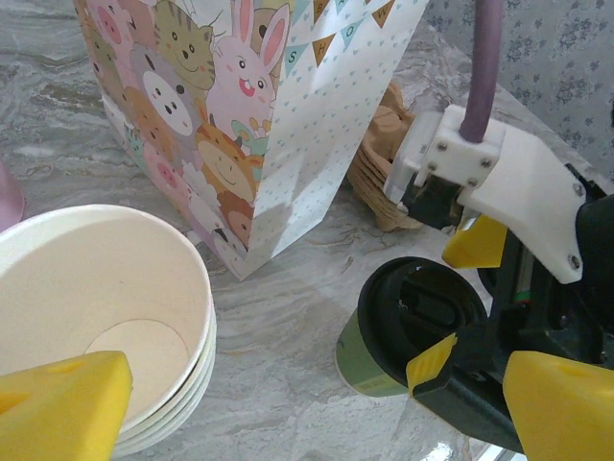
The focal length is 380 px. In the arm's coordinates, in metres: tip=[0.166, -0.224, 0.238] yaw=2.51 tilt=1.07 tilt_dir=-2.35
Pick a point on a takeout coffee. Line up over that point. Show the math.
Takeout coffee: pixel (417, 312)
Going straight down, the gripper lands at: (239, 450)
Gap right in the picture ≈ 0.089 m
Gap up in the picture ≈ 0.065 m
Picture right, in the arm's axes = (cos(yaw), sin(yaw)) = (cos(2.51), sin(2.51)) = (-0.807, 0.590)
Picture up, in the arm's axes = (-sin(yaw), cos(yaw)) = (-0.590, -0.807)
Move = gap right × picture right + gap up × picture up = 0.089 × (-0.807, 0.590) + 0.065 × (-0.590, -0.807) = (-0.110, 0.000) m
Goal = tip + move = (0.166, -0.224) + (-0.110, 0.000) = (0.056, -0.224) m
Length of the move = √((-0.110)² + 0.000²) = 0.110 m
Lined up before the move (within 0.02 m)? 0.110 ≥ 0.02, so no
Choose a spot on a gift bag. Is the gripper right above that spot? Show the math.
Gift bag: pixel (249, 115)
Going straight down, the gripper lands at: (239, 450)
Gap right in the picture ≈ -0.025 m (as if seen from straight overhead; perspective puts the point's pixel right of the landing spot)
Gap up in the picture ≈ 0.134 m
Picture right, in the arm's axes = (cos(yaw), sin(yaw)) = (cos(2.51), sin(2.51)) = (-0.807, 0.590)
Picture up, in the arm's axes = (-sin(yaw), cos(yaw)) = (-0.590, -0.807)
Move = gap right × picture right + gap up × picture up = -0.025 × (-0.807, 0.590) + 0.134 × (-0.590, -0.807) = (-0.059, -0.123) m
Goal = tip + move = (0.166, -0.224) + (-0.059, -0.123) = (0.107, -0.347) m
Length of the move = √((-0.059)² + (-0.123)²) = 0.136 m
Lined up (within 0.02 m)? 0.136 ≥ 0.02, so no
